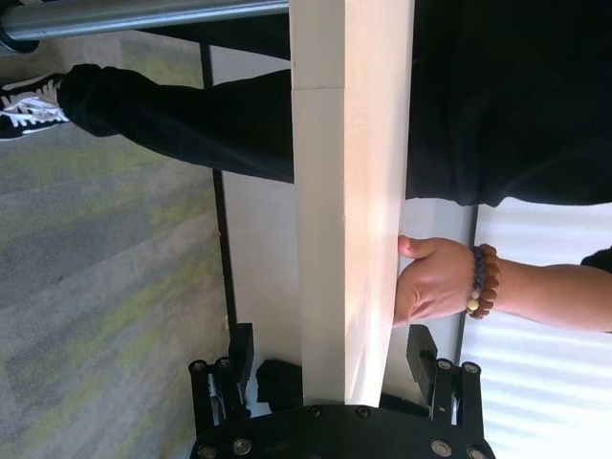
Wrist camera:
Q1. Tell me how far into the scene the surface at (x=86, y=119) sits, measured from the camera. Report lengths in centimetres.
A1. The surface at (x=86, y=119) sits about 76.6 cm away.

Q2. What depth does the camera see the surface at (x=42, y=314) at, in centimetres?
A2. That's 85.3 cm.

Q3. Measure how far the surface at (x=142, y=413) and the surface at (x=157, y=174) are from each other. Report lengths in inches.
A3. It's about 30.2 in.

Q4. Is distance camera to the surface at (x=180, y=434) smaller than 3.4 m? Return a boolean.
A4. True

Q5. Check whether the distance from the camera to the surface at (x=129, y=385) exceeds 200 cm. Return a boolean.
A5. False

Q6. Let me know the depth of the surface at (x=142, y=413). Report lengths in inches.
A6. Around 47.2 in.

